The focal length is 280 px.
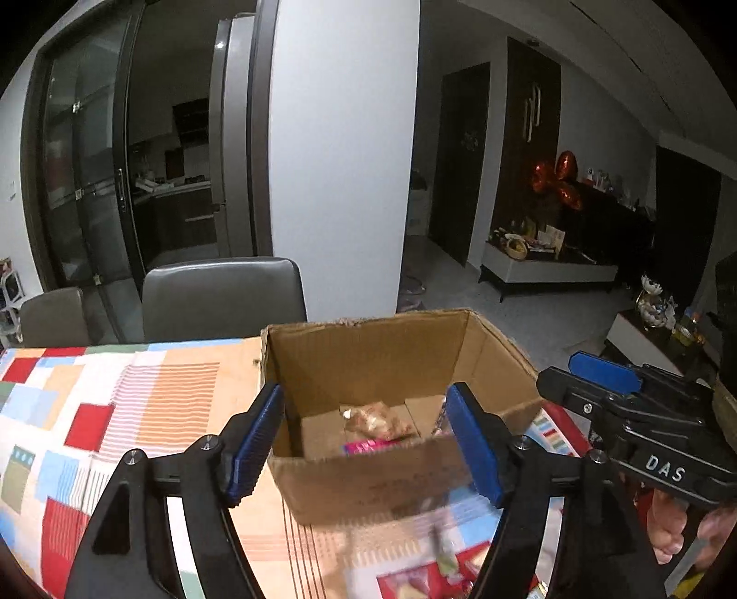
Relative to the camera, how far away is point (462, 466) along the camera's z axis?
213 millimetres

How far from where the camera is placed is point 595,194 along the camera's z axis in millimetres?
2000

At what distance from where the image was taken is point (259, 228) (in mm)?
1106

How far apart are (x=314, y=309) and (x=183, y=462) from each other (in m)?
1.337

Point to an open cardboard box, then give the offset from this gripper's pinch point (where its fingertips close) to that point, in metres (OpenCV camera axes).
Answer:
(369, 350), offset (0.005, 0.005, 0.171)

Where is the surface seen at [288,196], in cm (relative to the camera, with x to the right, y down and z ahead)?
(-31.2, -47.6, 106.0)

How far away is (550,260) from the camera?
203.1 cm

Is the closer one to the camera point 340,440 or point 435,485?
point 435,485

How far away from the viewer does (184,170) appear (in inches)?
103.76

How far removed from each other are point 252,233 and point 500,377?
3.786 ft

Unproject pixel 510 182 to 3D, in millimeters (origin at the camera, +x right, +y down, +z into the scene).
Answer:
(1218, -1095, 1974)

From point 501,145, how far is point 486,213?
630 millimetres

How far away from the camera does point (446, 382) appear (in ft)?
1.203

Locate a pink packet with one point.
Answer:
[369, 446]

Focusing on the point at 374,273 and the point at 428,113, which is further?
the point at 428,113

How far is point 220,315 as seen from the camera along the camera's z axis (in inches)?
20.27

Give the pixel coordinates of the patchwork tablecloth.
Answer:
(92, 392)

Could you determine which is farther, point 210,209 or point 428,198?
point 428,198

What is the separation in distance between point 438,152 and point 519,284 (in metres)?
1.815

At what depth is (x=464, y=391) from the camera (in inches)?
4.19
